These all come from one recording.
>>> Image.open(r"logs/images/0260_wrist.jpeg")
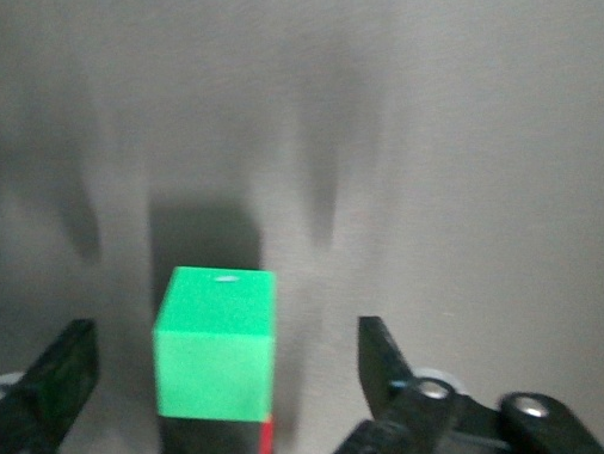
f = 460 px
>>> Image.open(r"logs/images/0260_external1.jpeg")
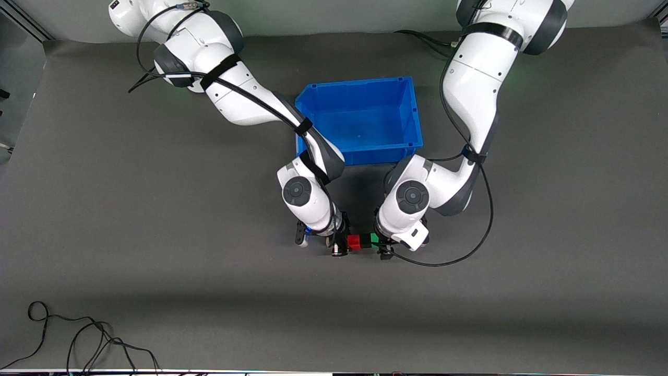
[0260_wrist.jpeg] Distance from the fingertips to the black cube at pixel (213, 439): 7.3 cm.
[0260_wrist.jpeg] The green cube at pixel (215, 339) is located 2.8 cm from the end effector's fingertips.
